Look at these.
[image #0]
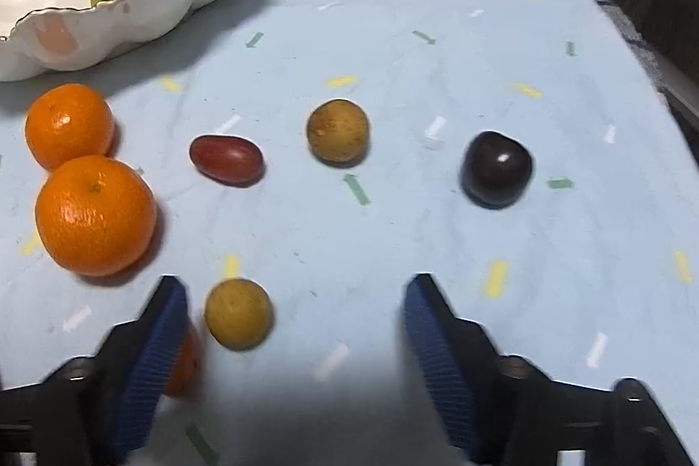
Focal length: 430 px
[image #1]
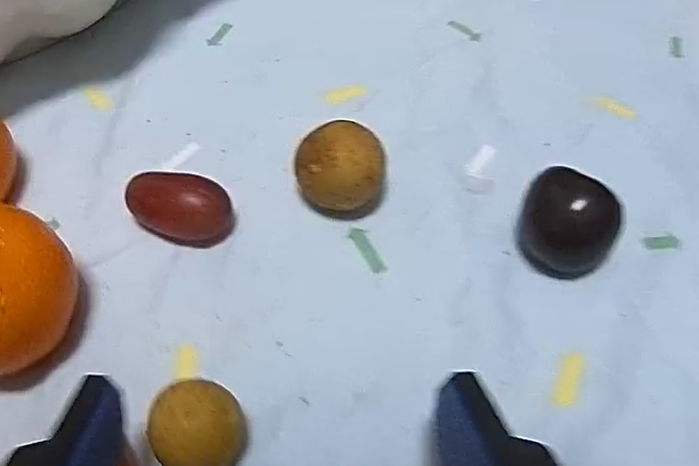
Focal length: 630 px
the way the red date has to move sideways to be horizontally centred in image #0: right.
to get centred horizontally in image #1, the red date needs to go right.
